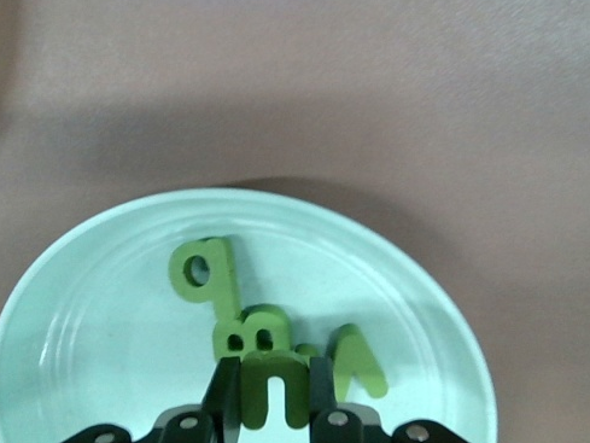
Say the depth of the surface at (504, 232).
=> Around 18 centimetres.
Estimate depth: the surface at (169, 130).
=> Approximately 18 centimetres.
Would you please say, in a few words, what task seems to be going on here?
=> Picking or placing green letters
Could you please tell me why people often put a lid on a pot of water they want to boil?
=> A lid keeps the heat in, so the water boils sooner.
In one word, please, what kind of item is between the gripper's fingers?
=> Letter
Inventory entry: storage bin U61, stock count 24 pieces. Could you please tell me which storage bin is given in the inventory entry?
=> The storage bin given is U61.
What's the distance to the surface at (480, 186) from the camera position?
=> Roughly 18 centimetres.
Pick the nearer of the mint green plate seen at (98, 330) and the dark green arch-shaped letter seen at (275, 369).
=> The dark green arch-shaped letter, it seems.
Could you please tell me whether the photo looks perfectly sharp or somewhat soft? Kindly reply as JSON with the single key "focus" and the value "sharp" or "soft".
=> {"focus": "soft"}
